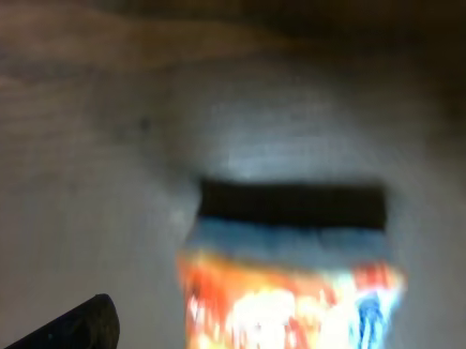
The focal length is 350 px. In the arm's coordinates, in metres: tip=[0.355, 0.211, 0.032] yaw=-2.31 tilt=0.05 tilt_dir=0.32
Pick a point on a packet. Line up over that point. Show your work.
Packet: pixel (288, 315)
Spot straight below the gripper: (286, 286)
Error right in the image ≈ 0.001 m
Error up in the image ≈ -0.010 m
Image right, in the arm's axes = (cos(yaw), sin(yaw)) = (cos(-2.31), sin(-2.31)) = (-0.674, -0.739)
Image up, in the arm's axes = (-sin(yaw), cos(yaw)) = (0.739, -0.674)
Move = error right * image right + error up * image up = 0.001 * (-0.674, -0.739) + (-0.010) * (0.739, -0.674) = (-0.008, 0.006) m
Goal = tip + move = (0.355, 0.211) + (-0.008, 0.006) = (0.347, 0.217) m
Distance to move = sqrt((-0.008)^2 + 0.006^2) = 0.010 m
Lined up before the move (within 0.02 m)? 0.010 < 0.02, so yes
